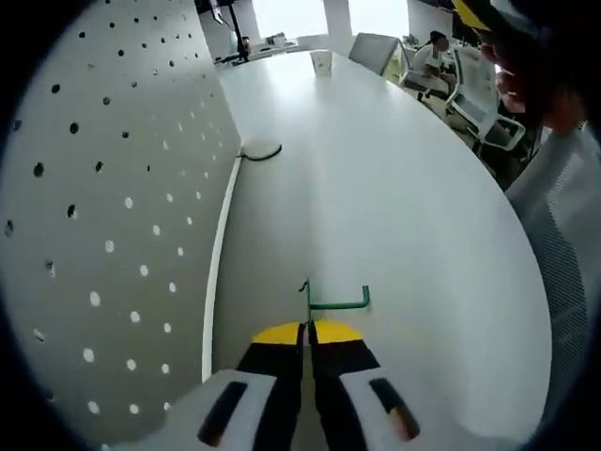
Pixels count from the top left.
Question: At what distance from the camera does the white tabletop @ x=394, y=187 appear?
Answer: Around 18.6 cm.

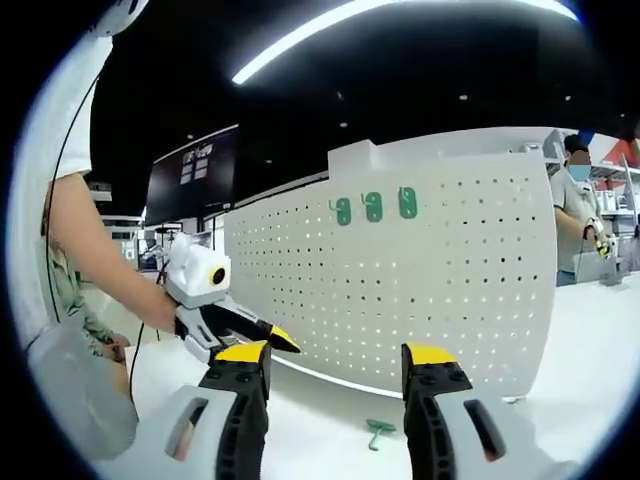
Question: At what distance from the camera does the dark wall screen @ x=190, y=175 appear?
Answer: Around 70.9 cm.

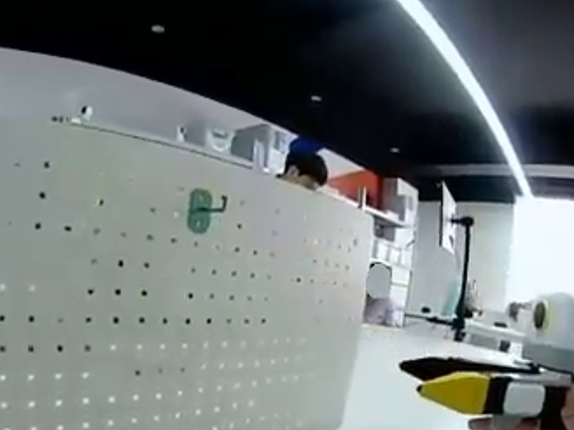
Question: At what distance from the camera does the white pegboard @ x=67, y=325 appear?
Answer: Around 25.9 cm.

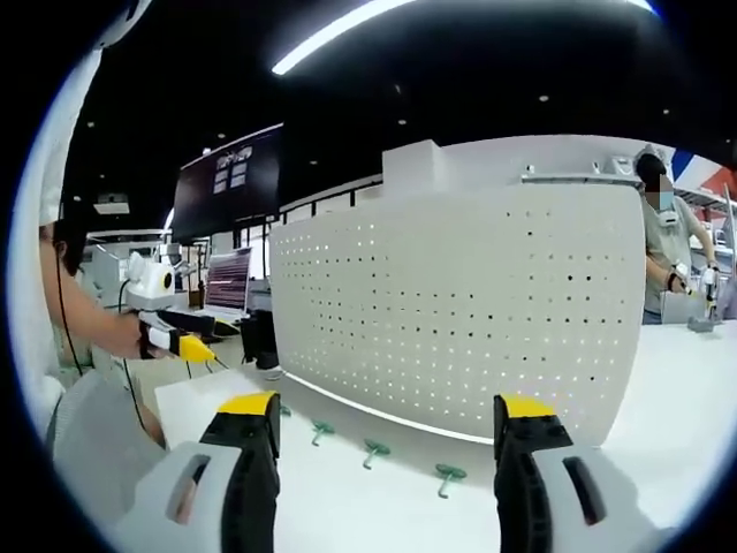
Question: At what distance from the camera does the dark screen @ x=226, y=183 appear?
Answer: Around 68.1 cm.

